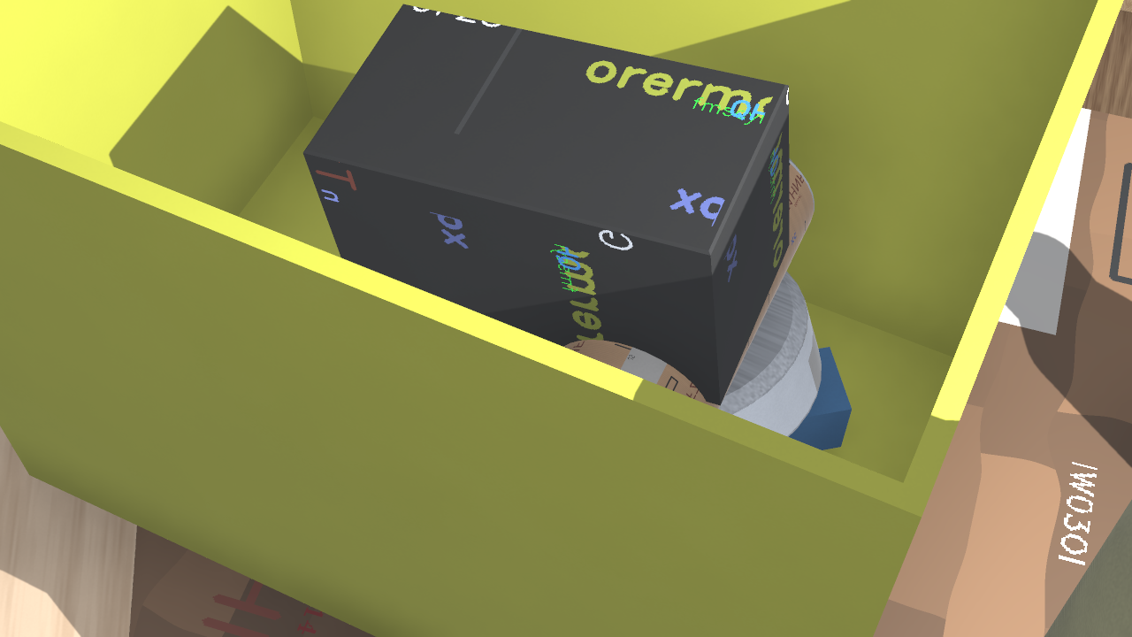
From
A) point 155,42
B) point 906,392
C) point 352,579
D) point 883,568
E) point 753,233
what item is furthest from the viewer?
point 906,392

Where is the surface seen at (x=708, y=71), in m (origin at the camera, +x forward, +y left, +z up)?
(0.455, -0.042, 0.072)

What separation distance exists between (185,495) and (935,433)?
10.88 inches

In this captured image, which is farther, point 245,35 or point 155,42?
point 245,35

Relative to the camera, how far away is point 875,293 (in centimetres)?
59.0

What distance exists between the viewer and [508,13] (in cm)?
56.0

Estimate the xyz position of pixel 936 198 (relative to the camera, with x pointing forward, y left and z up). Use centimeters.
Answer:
(53.5, -12.7, 4.1)

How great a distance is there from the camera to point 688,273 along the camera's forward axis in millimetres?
426

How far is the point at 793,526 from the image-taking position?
0.346 m

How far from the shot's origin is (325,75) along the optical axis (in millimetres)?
641

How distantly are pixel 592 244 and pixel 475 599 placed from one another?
0.116 meters

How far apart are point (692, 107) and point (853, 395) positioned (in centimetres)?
18.3

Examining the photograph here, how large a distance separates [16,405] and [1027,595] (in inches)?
13.88

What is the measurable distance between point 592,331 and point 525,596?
0.266 feet

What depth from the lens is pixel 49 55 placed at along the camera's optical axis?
0.484 m

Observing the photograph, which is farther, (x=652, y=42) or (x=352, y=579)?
(x=652, y=42)

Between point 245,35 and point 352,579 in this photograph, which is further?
point 245,35

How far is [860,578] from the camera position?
1.149 ft

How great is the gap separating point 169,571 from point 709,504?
267 mm

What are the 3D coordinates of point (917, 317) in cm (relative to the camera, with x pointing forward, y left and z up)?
(58.9, -13.3, 0.1)

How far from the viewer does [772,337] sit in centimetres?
52.3

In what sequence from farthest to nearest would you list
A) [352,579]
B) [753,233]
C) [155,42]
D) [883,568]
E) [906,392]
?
[906,392]
[155,42]
[352,579]
[753,233]
[883,568]

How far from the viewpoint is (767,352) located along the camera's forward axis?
1.702 ft
